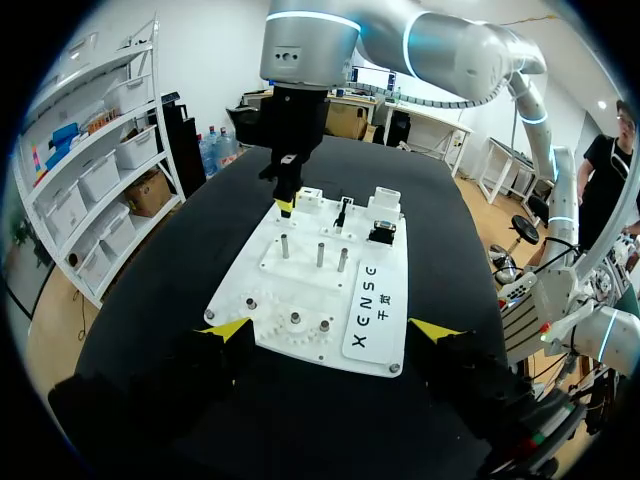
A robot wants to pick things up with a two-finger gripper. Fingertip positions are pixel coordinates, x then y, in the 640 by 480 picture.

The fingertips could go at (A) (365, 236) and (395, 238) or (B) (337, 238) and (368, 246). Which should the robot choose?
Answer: A

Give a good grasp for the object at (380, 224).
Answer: [[366, 233], [395, 240]]

